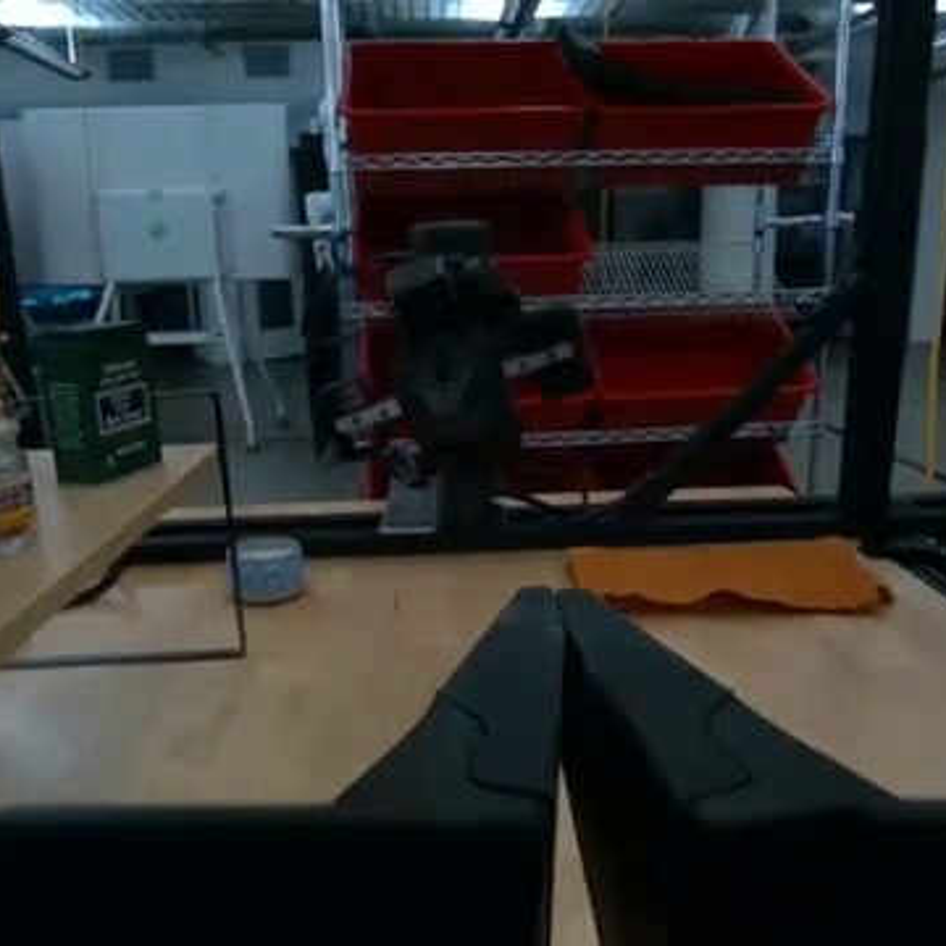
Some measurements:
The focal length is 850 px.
the green tin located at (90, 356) sideways distance from gripper = 213 millimetres to the left
